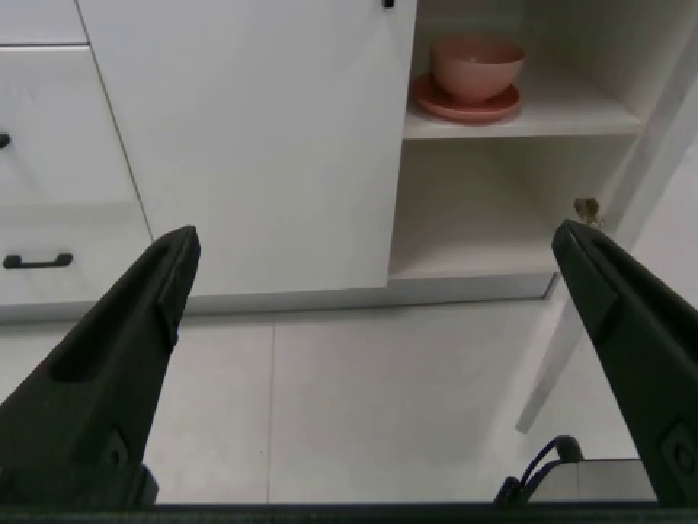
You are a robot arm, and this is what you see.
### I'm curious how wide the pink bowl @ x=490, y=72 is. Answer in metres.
About 0.128 m

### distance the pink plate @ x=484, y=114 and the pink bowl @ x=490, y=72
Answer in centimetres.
About 5.9 cm

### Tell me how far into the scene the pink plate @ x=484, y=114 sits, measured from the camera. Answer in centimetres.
About 70.9 cm

